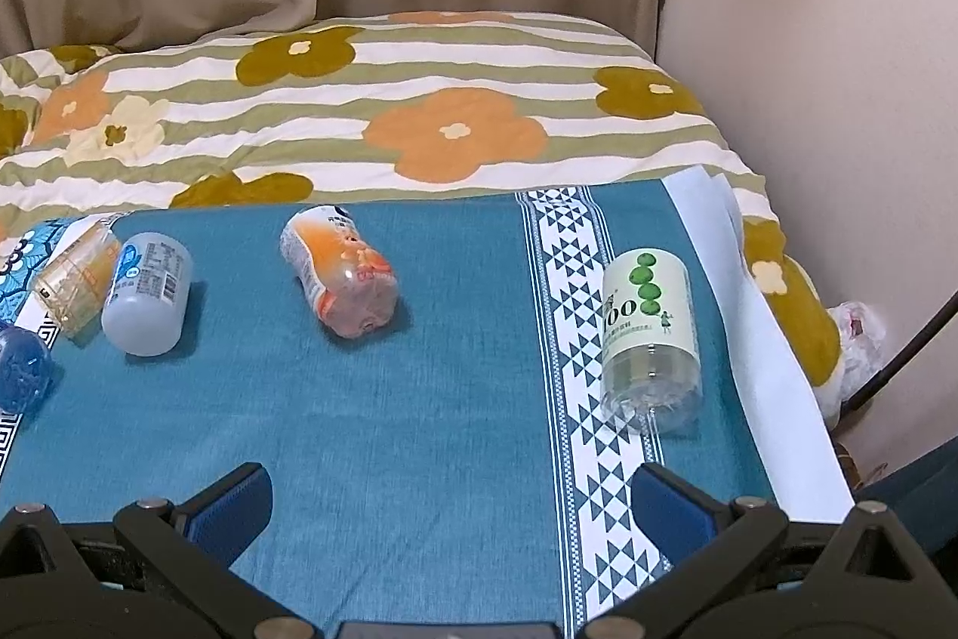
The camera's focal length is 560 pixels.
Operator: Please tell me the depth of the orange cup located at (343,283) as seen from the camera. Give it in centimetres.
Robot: Looking through the camera, the orange cup located at (343,283) is about 34.7 cm away.
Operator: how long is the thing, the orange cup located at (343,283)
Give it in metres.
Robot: At full length, the orange cup located at (343,283) measures close to 0.099 m.
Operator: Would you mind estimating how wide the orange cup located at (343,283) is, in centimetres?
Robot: The orange cup located at (343,283) measures 5.4 cm across.
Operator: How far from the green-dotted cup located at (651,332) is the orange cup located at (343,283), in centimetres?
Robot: The distance of the orange cup located at (343,283) from the green-dotted cup located at (651,332) is about 18.9 cm.
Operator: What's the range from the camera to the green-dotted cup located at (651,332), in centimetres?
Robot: Relative to the camera, the green-dotted cup located at (651,332) sits at a depth of 31.1 cm.
